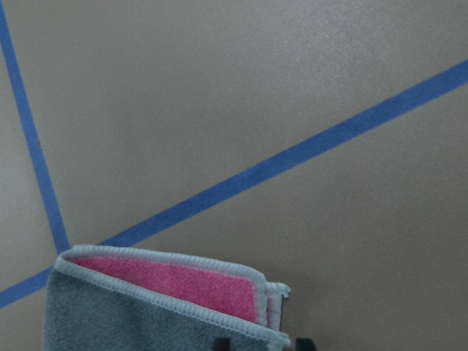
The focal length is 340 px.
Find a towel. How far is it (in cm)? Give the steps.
Pixel: (118, 299)
Edges: (47, 298), (282, 298)
Span in pixels = 282 - 47 = 235 px
Real span ≈ 12.7 cm
Distance = focal length · real span / span in pixels = 340 · 12.7 / 235 = 18.4 cm
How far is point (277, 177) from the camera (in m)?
0.177
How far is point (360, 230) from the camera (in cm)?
16.1
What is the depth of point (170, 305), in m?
0.167
